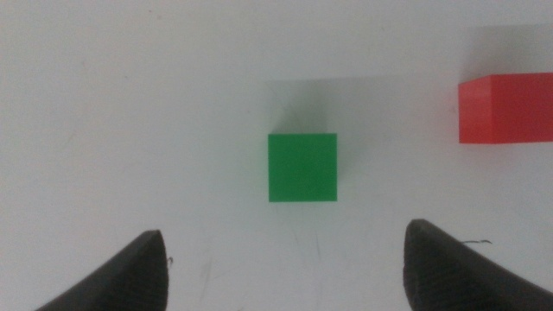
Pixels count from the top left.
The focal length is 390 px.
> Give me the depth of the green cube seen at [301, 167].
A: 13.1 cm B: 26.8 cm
B
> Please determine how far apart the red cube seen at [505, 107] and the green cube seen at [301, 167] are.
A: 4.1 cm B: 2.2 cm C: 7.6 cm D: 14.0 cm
D
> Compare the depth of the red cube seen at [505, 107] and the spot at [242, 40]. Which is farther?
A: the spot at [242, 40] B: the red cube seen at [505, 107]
A
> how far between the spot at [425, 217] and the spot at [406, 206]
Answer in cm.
1.7 cm
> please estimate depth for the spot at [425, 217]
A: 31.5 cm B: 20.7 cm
A
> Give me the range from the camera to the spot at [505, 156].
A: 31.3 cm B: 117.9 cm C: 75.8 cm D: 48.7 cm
A
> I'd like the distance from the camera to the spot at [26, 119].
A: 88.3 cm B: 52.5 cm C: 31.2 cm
C
